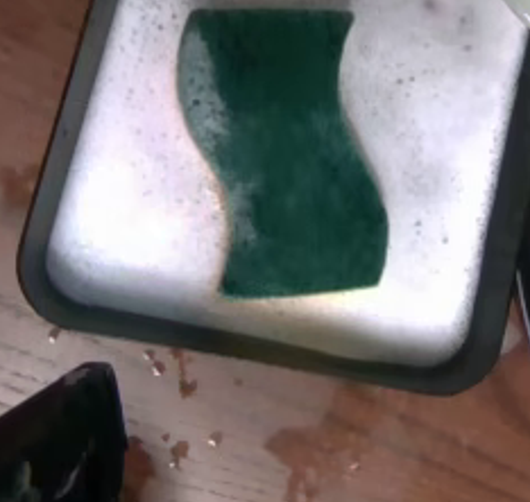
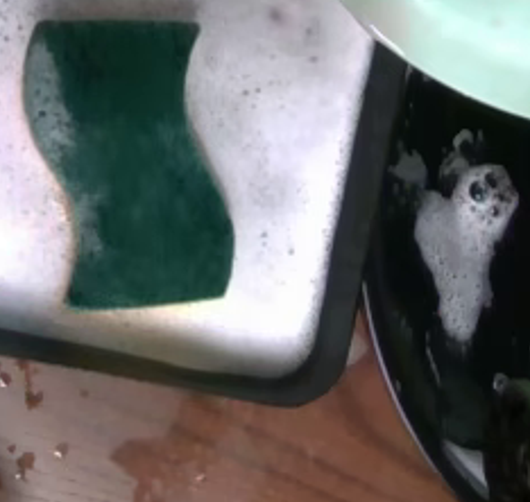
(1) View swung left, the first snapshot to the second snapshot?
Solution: No.
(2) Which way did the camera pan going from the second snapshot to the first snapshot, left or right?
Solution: Left.
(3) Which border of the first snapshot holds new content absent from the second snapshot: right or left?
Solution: Left.
